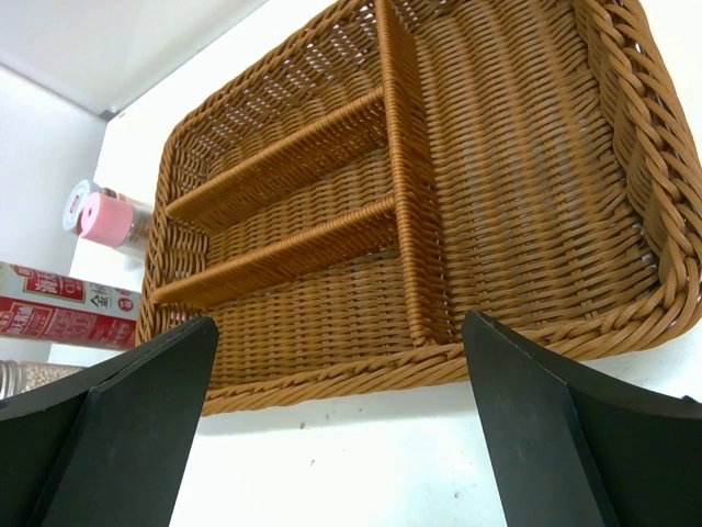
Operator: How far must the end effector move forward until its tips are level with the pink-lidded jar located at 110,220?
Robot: Approx. 21.3 centimeters
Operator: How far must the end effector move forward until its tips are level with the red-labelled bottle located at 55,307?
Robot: Approx. 13.6 centimeters
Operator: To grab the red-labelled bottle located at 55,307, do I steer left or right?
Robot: Left
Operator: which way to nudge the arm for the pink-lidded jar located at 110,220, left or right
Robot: Left
